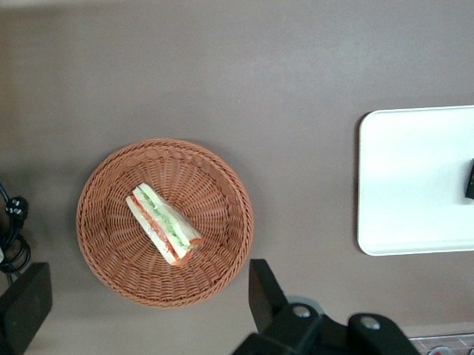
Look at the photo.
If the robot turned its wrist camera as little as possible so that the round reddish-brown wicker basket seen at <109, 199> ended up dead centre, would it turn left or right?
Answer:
left
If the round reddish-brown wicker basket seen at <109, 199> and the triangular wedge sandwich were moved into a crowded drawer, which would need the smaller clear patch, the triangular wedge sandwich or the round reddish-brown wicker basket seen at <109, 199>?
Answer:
the triangular wedge sandwich
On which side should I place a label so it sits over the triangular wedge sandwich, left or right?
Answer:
left
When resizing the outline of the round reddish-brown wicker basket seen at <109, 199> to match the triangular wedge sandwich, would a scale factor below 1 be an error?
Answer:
no
